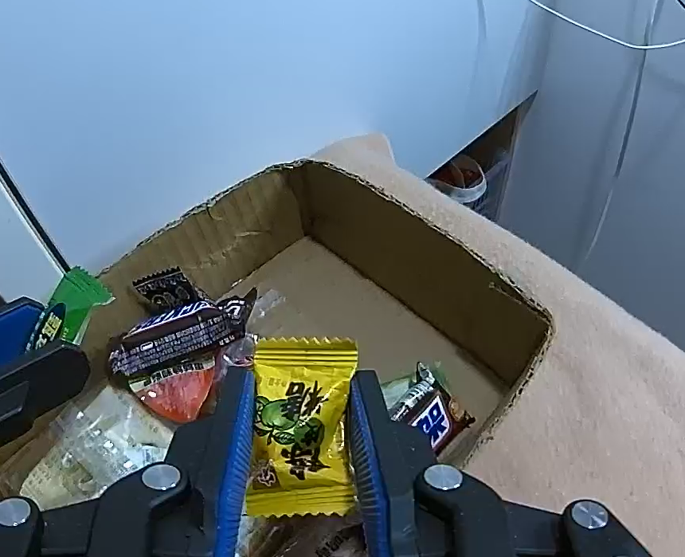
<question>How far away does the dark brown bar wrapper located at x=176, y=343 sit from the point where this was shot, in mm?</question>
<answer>It's roughly 208 millimeters from the lens.</answer>
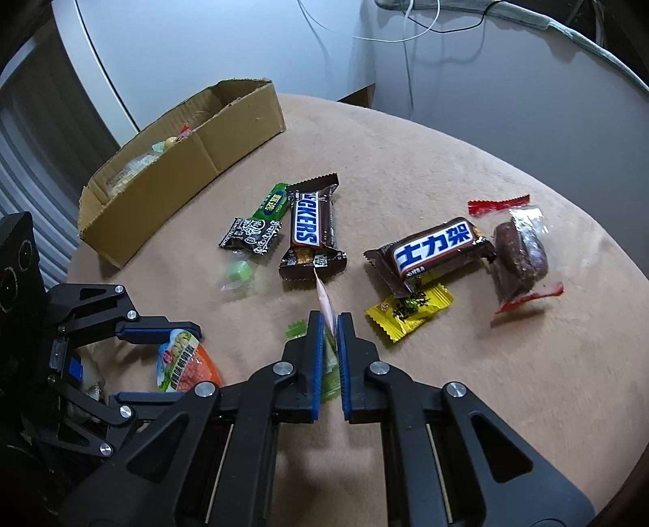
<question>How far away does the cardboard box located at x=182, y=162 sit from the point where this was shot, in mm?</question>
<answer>It's roughly 193 millimeters from the lens.</answer>
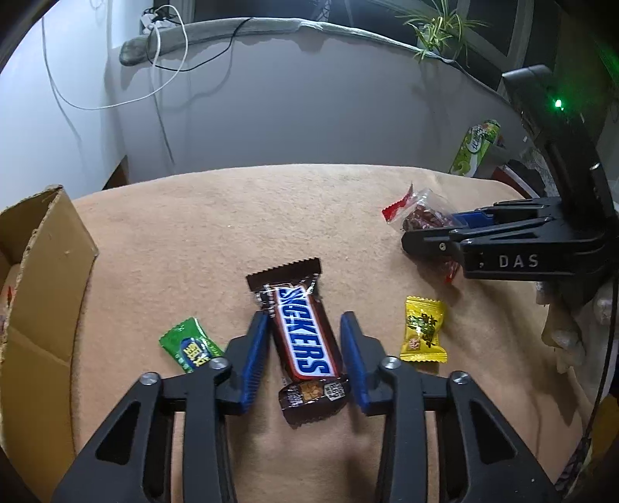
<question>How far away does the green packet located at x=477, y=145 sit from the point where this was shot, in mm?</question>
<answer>It's roughly 612 millimeters from the lens.</answer>
